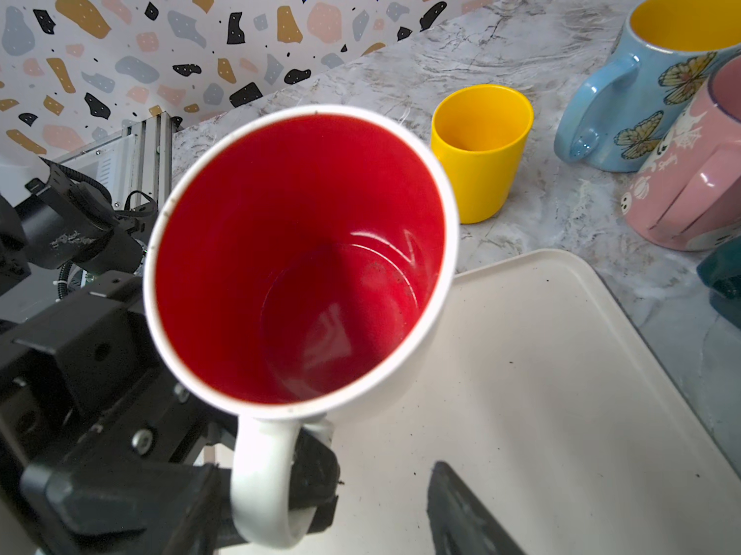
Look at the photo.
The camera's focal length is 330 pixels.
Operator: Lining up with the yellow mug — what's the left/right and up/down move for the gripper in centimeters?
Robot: right: 15.7 / up: 8.3
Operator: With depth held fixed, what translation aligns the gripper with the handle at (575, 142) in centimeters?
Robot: right: 25.8 / up: 6.3
